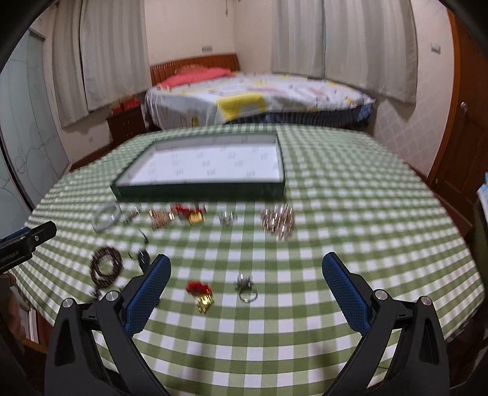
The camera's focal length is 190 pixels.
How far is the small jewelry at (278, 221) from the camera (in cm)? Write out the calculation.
True span ≈ 4.4 cm
Edges: (262, 225), (294, 219)
Span in pixels = √((294 - 262)² + (225 - 219)²) = 33 px
Distance from the camera = focal length · true span / span in pixels = 190 · 4.4 / 33 = 25.3 cm
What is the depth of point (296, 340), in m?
0.14
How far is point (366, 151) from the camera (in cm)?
41.6
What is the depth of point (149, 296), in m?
0.08
